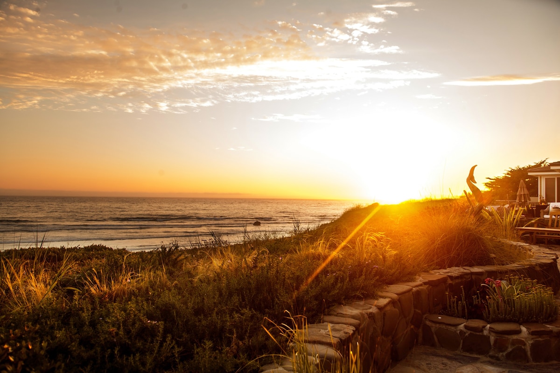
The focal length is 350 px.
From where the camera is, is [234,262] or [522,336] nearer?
[522,336]

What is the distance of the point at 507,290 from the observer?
416cm

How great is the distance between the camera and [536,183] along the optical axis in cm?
2680

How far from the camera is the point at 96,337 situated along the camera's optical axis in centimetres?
230

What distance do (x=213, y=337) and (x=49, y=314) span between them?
3.86ft

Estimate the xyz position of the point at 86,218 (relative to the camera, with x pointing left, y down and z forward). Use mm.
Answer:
(17213, 2845, 31062)

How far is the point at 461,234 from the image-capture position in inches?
230

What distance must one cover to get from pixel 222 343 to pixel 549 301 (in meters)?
3.87

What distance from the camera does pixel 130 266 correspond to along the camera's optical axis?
5.53 meters

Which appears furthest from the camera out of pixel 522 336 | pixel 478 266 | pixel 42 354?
pixel 478 266

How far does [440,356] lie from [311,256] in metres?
2.07

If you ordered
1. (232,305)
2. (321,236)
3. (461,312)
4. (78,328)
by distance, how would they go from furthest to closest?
(321,236), (461,312), (232,305), (78,328)

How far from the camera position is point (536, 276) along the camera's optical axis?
5.58m

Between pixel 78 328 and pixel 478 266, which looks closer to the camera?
pixel 78 328

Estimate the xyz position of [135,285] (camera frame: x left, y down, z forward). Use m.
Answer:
(1.65, 1.12, 3.98)

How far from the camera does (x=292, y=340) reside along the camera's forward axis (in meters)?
2.70

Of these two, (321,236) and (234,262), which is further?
(321,236)

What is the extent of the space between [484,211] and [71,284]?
351 inches

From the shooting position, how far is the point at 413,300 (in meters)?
4.21

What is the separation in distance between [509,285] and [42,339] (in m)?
4.71

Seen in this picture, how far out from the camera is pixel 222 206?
6216 centimetres

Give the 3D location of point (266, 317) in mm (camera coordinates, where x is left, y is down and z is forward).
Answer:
(113, 1070, 2854)

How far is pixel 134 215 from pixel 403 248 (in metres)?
34.4
